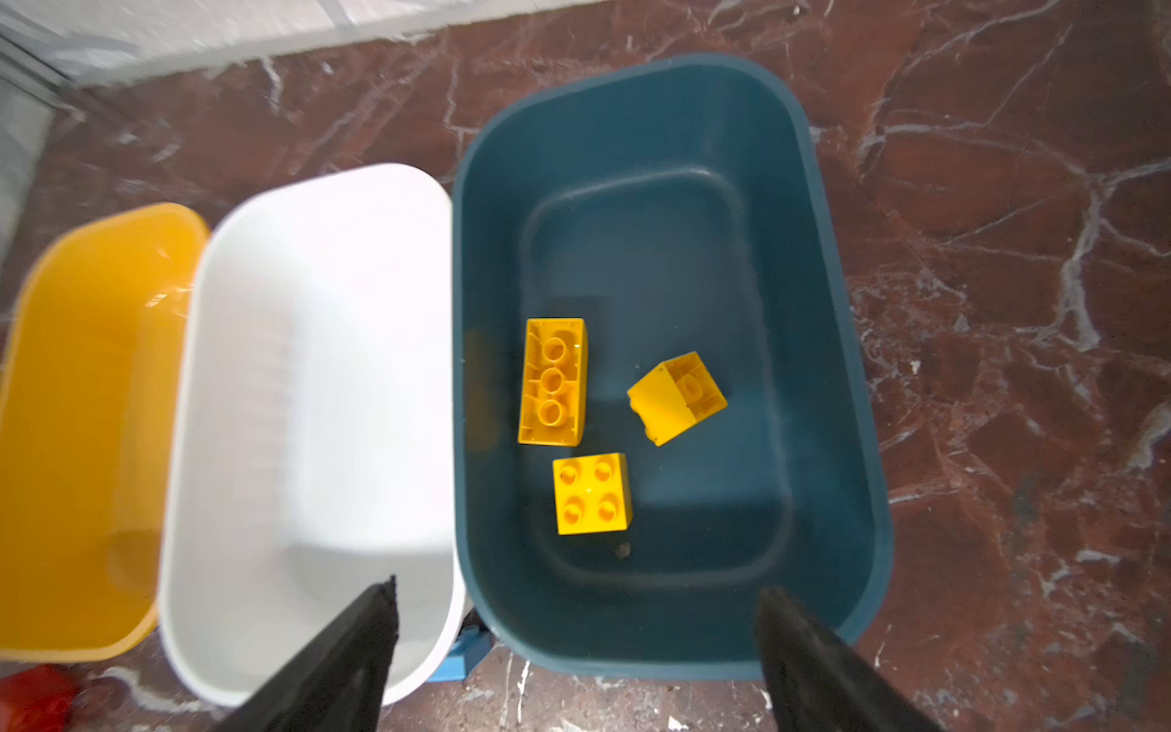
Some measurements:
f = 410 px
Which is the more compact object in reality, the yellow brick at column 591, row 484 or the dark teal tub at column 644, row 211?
yellow brick

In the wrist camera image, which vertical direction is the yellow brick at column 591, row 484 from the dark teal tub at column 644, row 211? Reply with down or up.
down

